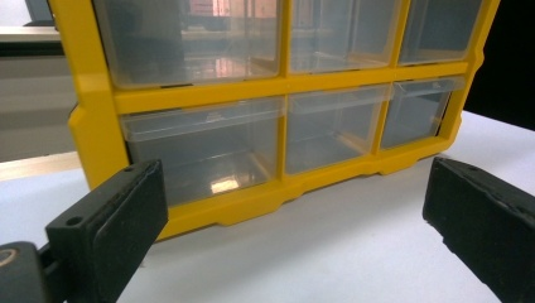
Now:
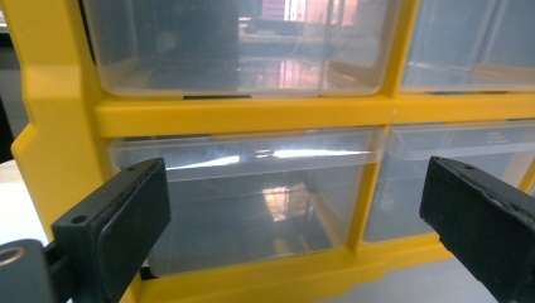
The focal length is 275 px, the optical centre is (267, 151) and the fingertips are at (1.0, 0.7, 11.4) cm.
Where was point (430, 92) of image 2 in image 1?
[310, 73]
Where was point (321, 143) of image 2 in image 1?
[248, 107]
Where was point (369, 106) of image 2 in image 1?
[273, 84]
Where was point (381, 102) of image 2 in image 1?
[280, 81]
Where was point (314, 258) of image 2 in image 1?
[257, 187]
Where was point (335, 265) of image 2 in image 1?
[269, 189]
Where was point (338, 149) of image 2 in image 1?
[259, 110]
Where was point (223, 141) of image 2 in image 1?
[189, 111]
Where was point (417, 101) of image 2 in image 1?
[301, 79]
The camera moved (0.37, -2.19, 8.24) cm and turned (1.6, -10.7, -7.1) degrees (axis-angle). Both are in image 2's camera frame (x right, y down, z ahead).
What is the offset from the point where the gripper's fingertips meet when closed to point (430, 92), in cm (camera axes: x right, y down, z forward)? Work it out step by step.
Same point in image 1: (310, 73)
Lens distortion: small
Corrected for the turn = (310, 73) rotated by (-1.6, 10.7, 7.1) degrees = (374, 87)
Shift in x = 374 - 430 = -56 px
Pixels from centre = 374 - 267 = 107 px
Depth = (focal length · move right - pixels from centre · move ahead) / shift = (275 · 0.37 - 107 · 8.24) / (-56) = (101.75 - 881.68) / (-56) = -779.93 / (-56) = 13.9 cm
Right of the camera = (x - centre x) · depth / focal length = (430 - 267) · 13.9 / 275 = 8.2 cm
Down from the camera = (y - centre y) · depth / focal length = (92 - 151) · 13.9 / 275 = -3.0 cm
From the fingertips = (right, down, depth) - fingertips = (8.2, -3.0, 13.9) - (1.0, 0.7, 11.4) = (7.2, -3.7, 2.5) cm
Between the fingers? no
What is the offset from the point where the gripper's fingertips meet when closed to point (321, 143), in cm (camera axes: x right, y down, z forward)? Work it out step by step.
Same point in image 1: (248, 107)
Lens distortion: small
Corrected for the turn = (248, 107) rotated by (-1.6, 10.7, 7.1) degrees = (305, 116)
Shift in y = 116 - 143 = -27 px
Pixels from centre = 116 - 151 = -35 px
Depth = (focal length · move down - pixels from centre · move ahead) / shift = (275 · (-2.19) - (-35) · 8.24) / (-27) = (-602.25 - (-288.4)) / (-27) = -313.85 / (-27) = 11.6 cm
Right of the camera = (x - centre x) · depth / focal length = (321 - 267) · 11.6 / 275 = 2.3 cm
Down from the camera = (y - centre y) · depth / focal length = (143 - 151) · 11.6 / 275 = -0.3 cm
From the fingertips = (right, down, depth) - fingertips = (2.3, -0.3, 11.6) - (1.0, 0.7, 11.4) = (1.3, -1.0, 0.2) cm
Between the fingers? maybe
